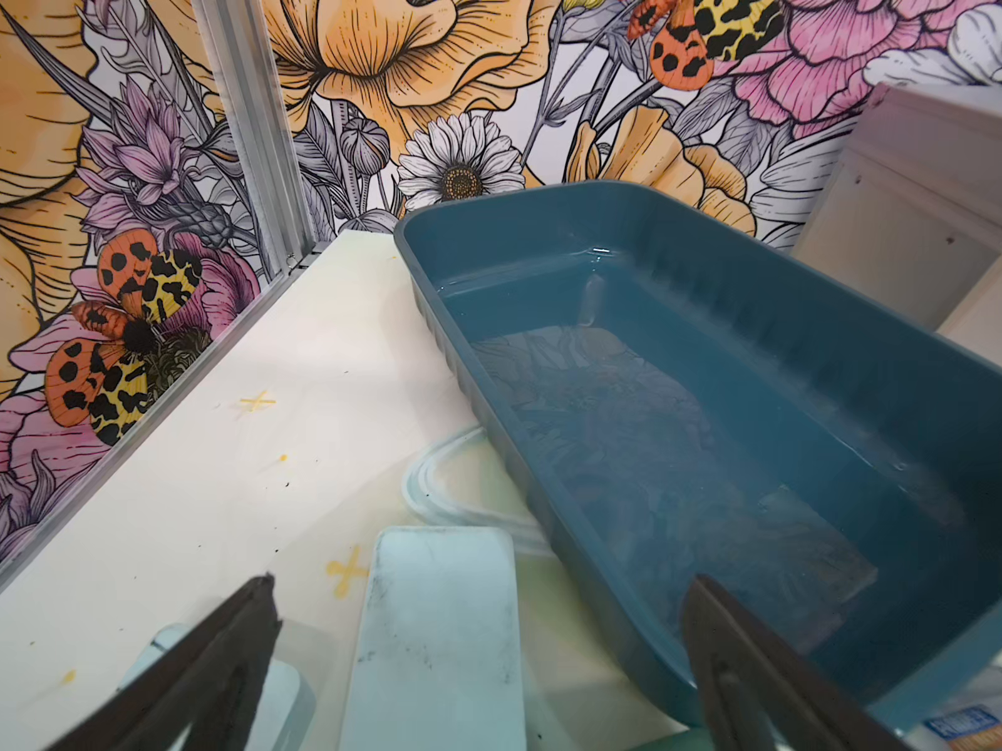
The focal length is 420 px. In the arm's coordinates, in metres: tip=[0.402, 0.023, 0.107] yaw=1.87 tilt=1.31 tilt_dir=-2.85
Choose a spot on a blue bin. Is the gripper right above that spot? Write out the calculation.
Blue bin: at (729, 426)
Going straight down, the gripper lands at: (478, 696)
Error right in the picture ≈ 0.162 m
Error up in the picture ≈ 0.142 m
Picture right, in the arm's axes = (cos(yaw), sin(yaw)) = (cos(1.87), sin(1.87)) = (-0.295, 0.956)
Picture up, in the arm's axes = (-sin(yaw), cos(yaw)) = (-0.956, -0.295)
Move = error right × picture right + error up × picture up = 0.162 × (-0.295, 0.956) + 0.142 × (-0.956, -0.295) = (-0.184, 0.113) m
Goal = tip + move = (0.402, 0.023) + (-0.184, 0.113) = (0.218, 0.136) m
Length of the move = √((-0.184)² + 0.113²) = 0.216 m
Lined up (within 0.02 m)? 0.216 ≥ 0.02, so no
